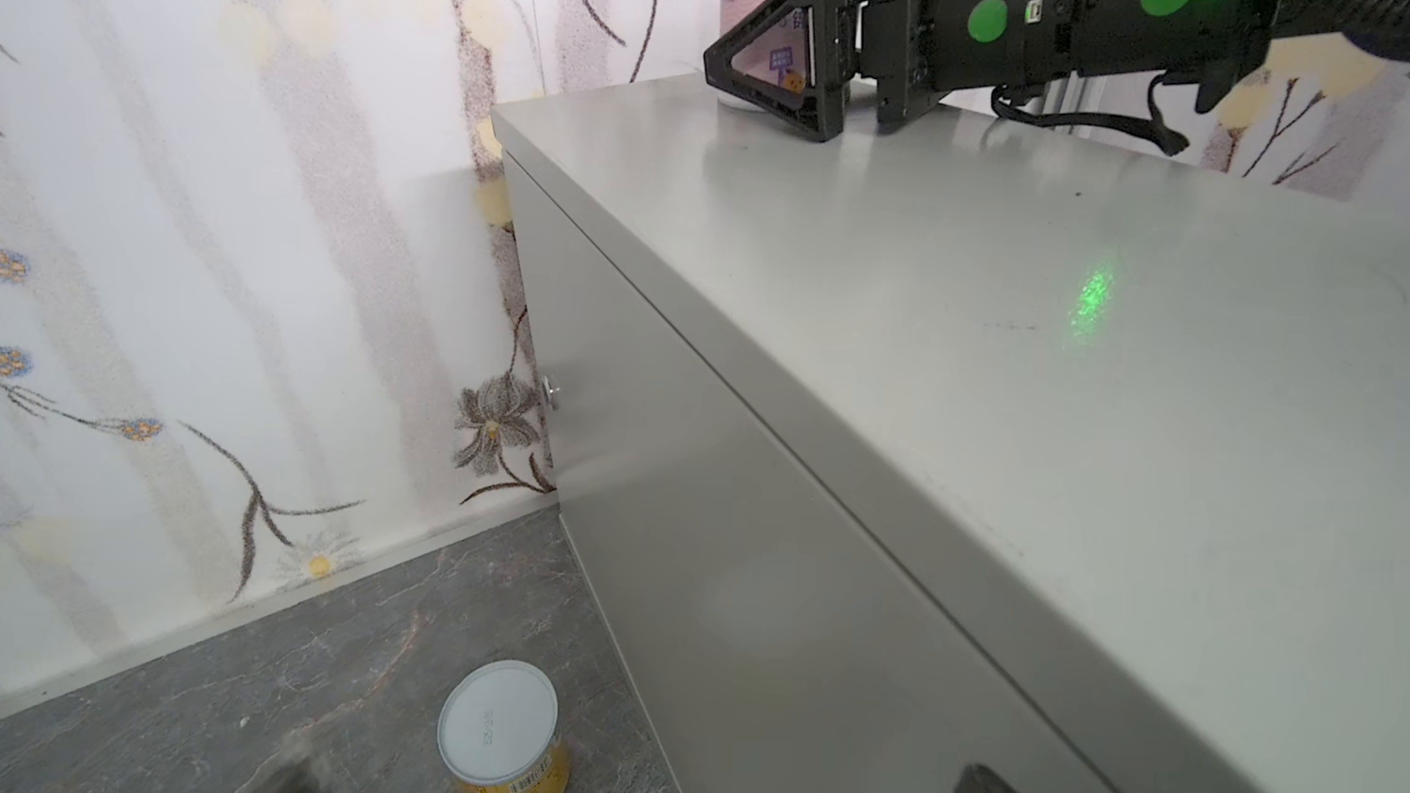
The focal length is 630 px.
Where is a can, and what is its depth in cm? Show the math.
Pixel: (501, 747)
Edges: (443, 760), (558, 735)
Apparent size = sqrt((558 - 443)**2 + (760 - 735)**2) = 118 px
Real size ~ 7.0 cm
Depth = focal length * real size / apparent size = 630 * 7.0 / 118 = 37.4 cm
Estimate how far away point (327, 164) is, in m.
0.454
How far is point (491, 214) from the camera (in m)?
0.524
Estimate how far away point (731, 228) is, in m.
0.214
